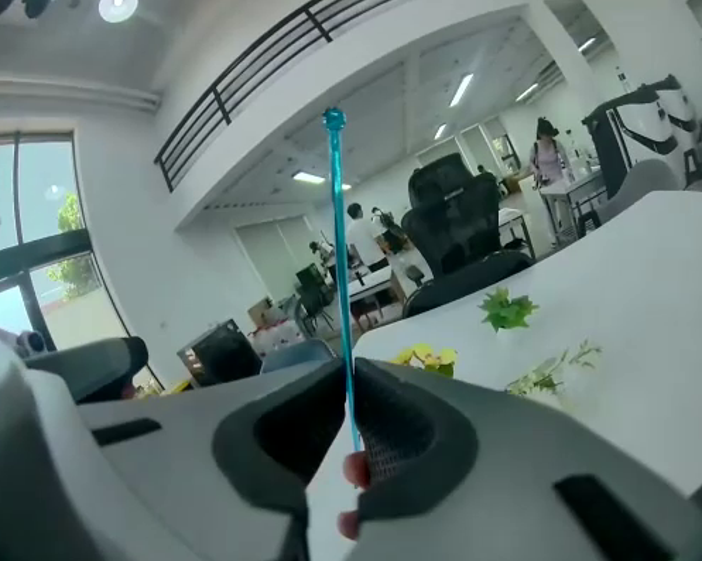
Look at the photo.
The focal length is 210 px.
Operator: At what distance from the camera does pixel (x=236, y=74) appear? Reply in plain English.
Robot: Somewhere near 1.63 metres.
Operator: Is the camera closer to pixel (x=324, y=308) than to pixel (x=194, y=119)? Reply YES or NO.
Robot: NO
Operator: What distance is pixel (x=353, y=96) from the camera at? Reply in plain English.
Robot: The camera is 2.02 metres from pixel (x=353, y=96).
